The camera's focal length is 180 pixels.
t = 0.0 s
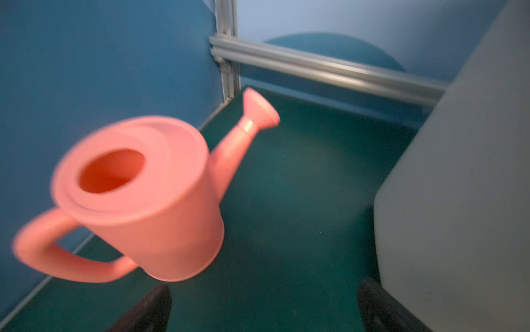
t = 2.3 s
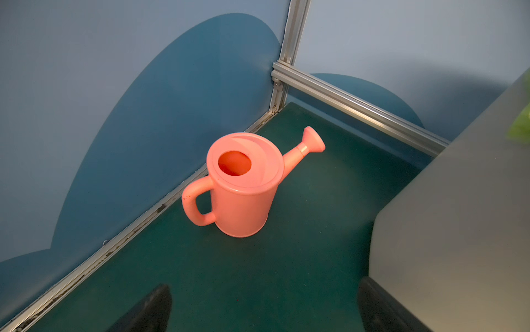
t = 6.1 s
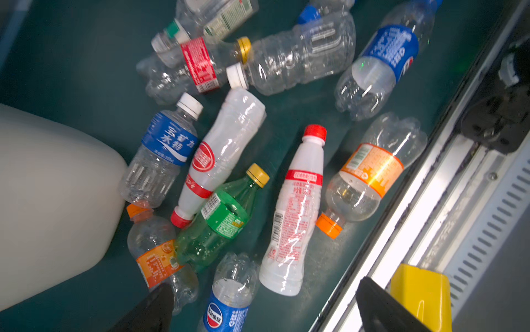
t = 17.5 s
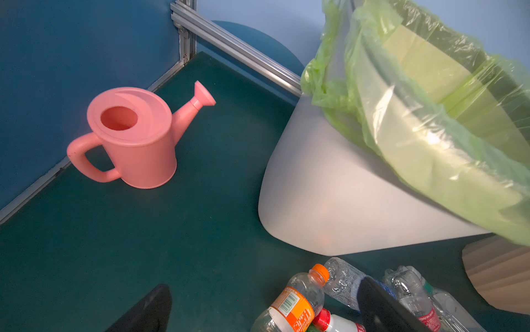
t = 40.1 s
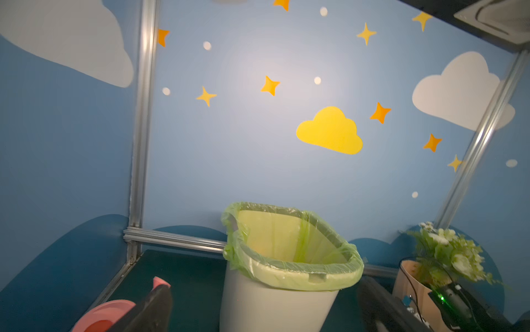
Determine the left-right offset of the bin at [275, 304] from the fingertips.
2.8 cm right.
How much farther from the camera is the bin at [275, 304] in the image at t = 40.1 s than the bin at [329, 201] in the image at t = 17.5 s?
12.1 cm.
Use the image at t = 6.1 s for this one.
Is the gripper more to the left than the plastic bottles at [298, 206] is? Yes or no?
Yes.
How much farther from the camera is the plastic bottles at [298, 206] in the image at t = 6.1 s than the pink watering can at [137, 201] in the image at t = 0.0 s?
11.6 cm.
